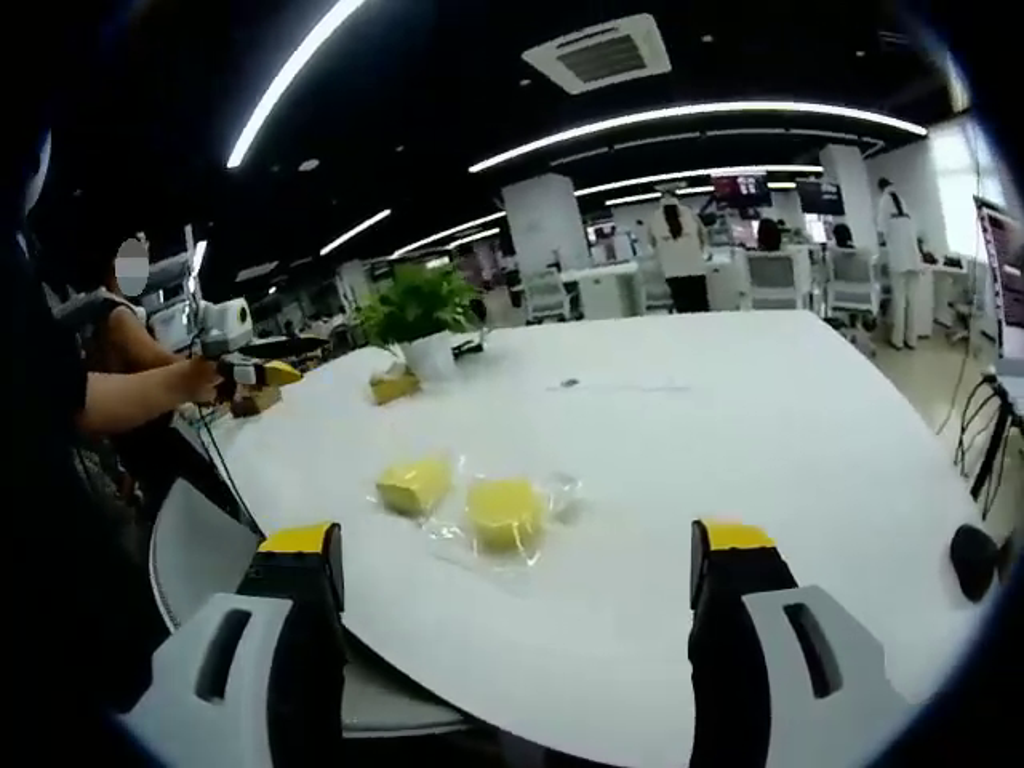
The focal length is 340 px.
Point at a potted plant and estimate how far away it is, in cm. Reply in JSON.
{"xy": [413, 316], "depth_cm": 84.6}
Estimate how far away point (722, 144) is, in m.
4.051
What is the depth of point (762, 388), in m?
0.473
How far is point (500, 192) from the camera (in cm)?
527.8
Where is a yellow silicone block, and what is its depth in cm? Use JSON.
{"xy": [506, 511], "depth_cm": 32.4}
